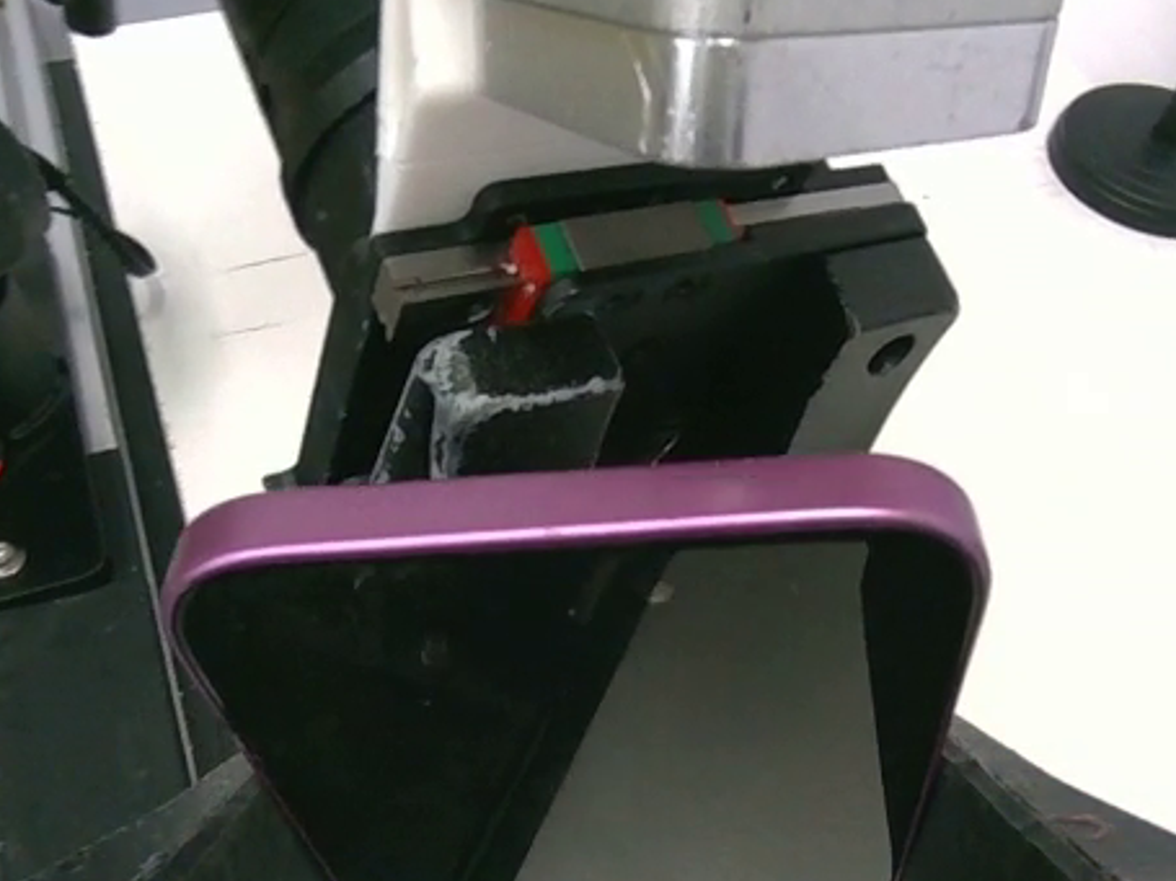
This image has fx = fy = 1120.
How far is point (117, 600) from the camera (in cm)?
41.6
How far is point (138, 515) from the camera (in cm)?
44.0
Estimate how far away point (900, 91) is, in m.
0.095
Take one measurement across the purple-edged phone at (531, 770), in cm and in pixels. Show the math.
Actual size ~ 6.6 cm
Edge pixels: (268, 787), (936, 746)
Size in the image = sqrt((936 - 268)**2 + (787 - 746)**2) = 669 px
